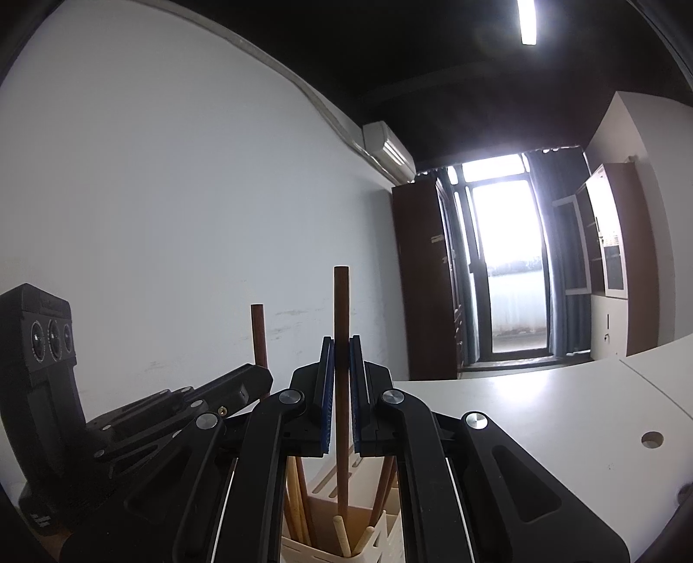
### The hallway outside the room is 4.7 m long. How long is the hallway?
4.7 m

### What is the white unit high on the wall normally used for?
It is an air conditioner, used to cool or heat a room.

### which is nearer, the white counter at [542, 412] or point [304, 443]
point [304, 443]

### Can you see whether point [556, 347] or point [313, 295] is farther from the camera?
point [556, 347]

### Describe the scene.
A black gripper holds a brown wooden stick upright above a cream holder with other sticks in it, while another black gripper is visible on the left. A white surface stretches to the right. Behind it are cabinets, a bright window with dark curtains and a wall-mounted air conditioner.

